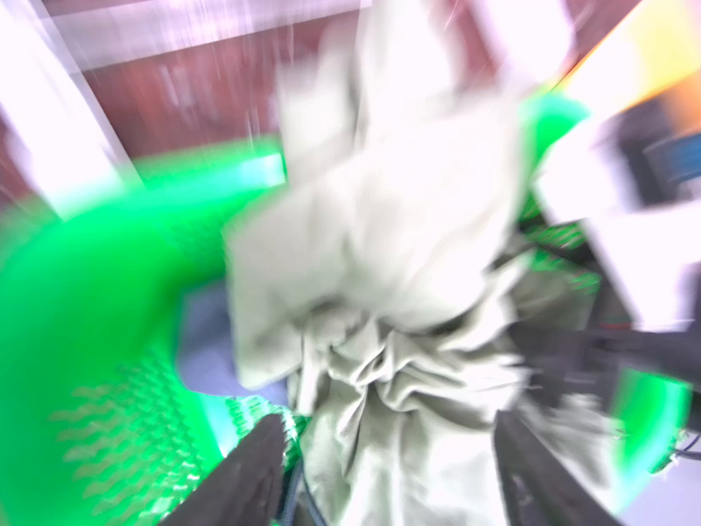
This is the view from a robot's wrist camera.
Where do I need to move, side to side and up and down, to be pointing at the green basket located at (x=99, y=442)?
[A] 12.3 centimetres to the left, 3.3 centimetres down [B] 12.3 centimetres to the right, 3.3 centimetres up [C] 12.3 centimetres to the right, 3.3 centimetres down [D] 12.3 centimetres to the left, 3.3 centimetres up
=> A
